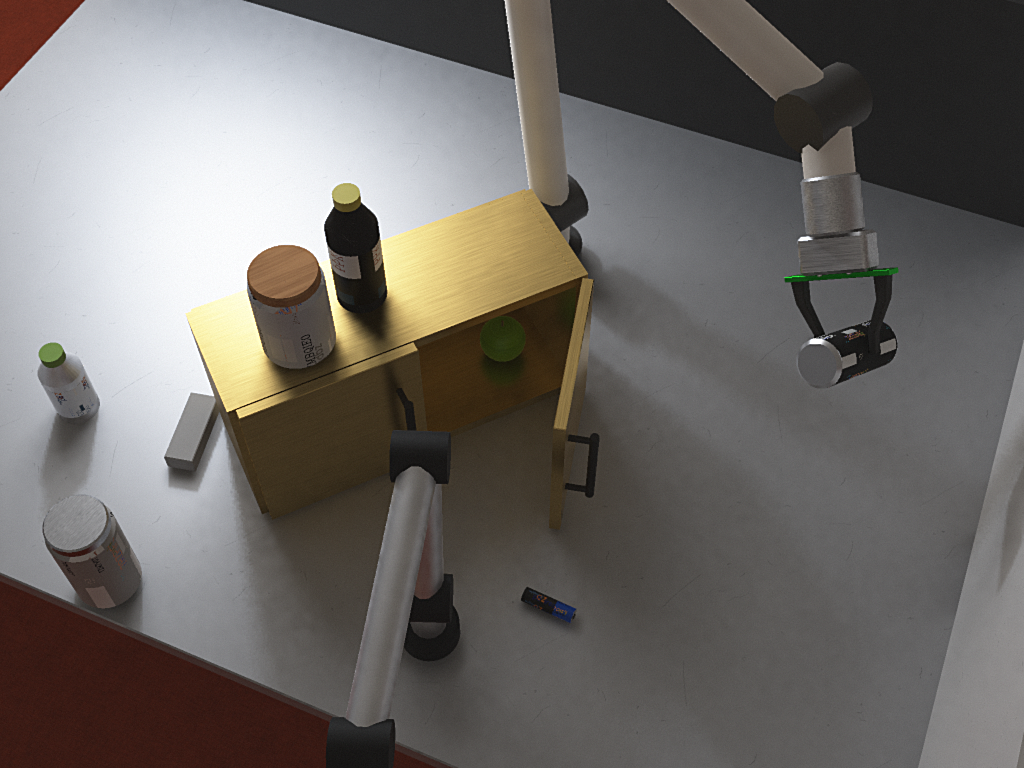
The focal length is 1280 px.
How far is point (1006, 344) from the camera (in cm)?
173.8
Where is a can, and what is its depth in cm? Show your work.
Pixel: (844, 355)
Opposite edges: (838, 331), (856, 376)
Span in the image = √((856 - 838)² + (376 - 331)²) = 48 px
Physical span ≈ 5.1 cm
Depth = focal length · physical span / span in the image = 1280 · 5.1 / 48 = 136.0 cm
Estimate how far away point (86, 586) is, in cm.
146.8
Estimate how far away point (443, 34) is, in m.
2.021
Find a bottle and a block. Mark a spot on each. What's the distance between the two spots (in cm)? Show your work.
Bottle: at (67, 384), depth ≈ 160.2 cm
Block: at (192, 432), depth ≈ 163.3 cm
Difference in the image plane ≈ 16.1 cm
Depth difference = 163.3 - 160.2 = 3.1 cm
Distance = √(difference in the image plane² + depth difference²) = √(16.1² + 3.1²) = 16.4 cm
